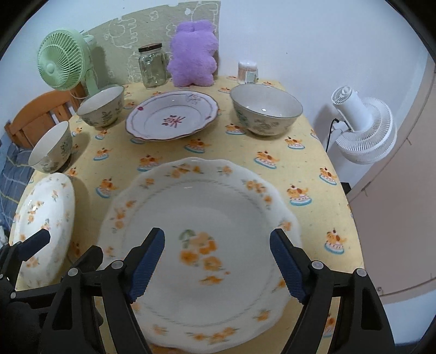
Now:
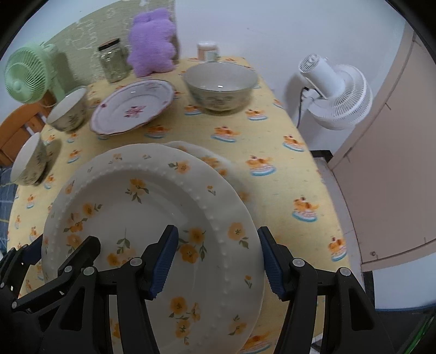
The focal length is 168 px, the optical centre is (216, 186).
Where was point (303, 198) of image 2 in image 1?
[334, 231]
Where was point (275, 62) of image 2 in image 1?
[309, 91]
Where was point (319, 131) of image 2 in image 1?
[343, 163]
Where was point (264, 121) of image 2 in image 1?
[302, 150]
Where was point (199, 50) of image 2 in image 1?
[240, 69]
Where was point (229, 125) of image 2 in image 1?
[269, 150]
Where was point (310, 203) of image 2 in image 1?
[340, 236]
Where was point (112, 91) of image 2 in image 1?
[150, 96]
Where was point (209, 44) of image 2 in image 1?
[250, 64]
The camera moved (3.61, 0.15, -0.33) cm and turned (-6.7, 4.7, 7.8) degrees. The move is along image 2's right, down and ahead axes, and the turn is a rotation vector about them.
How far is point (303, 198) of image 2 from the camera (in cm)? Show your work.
Same point in image 1: (334, 231)
Lens distortion: too large to triangulate
Estimated depth ≈ 21.1 cm
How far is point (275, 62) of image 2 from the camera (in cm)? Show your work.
Same point in image 1: (309, 91)
Lens distortion: too large to triangulate
Estimated depth ≈ 48.1 cm
